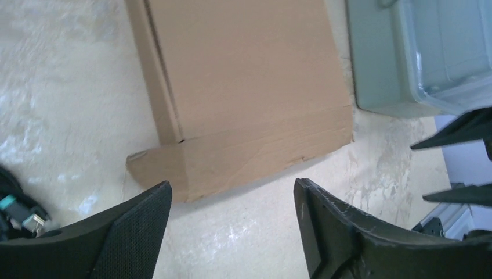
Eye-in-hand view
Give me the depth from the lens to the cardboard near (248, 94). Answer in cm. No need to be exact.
In this image, the depth of the cardboard near (248, 94) is roughly 27 centimeters.
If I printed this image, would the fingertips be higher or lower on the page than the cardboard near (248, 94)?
In the image, the fingertips appear lower than the cardboard near (248, 94).
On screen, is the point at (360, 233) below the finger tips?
Yes.
